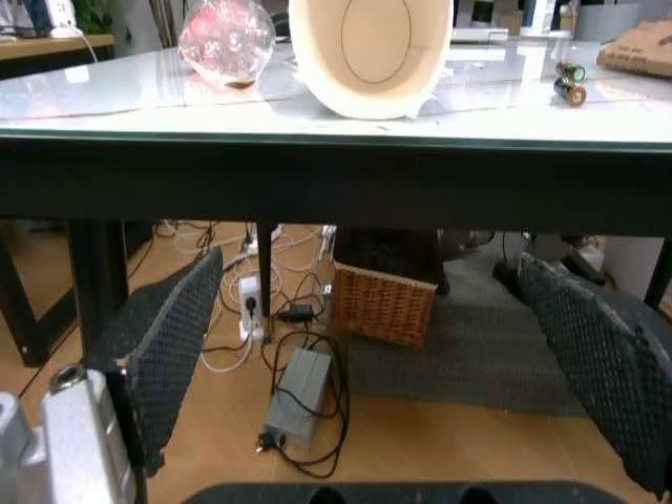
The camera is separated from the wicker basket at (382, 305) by 1025 millimeters.
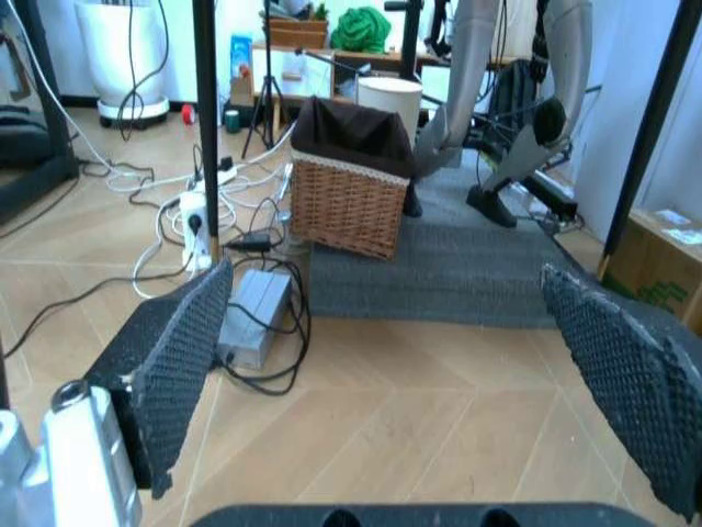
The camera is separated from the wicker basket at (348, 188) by 918 millimeters.
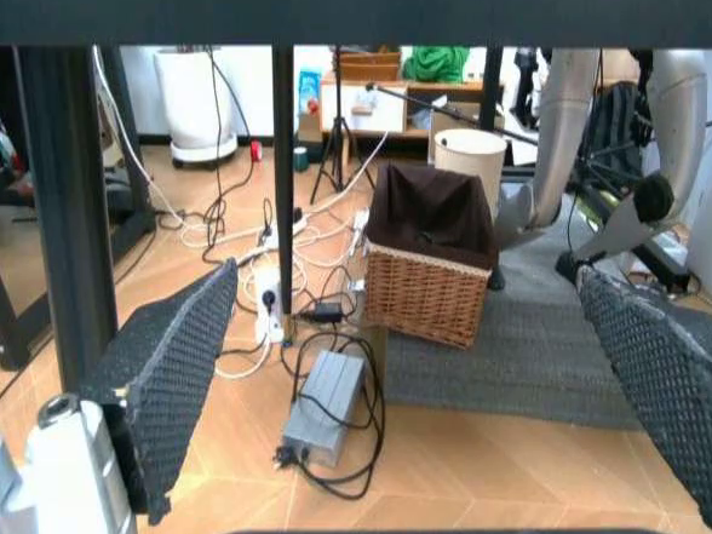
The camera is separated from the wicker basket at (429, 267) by 952 millimeters.
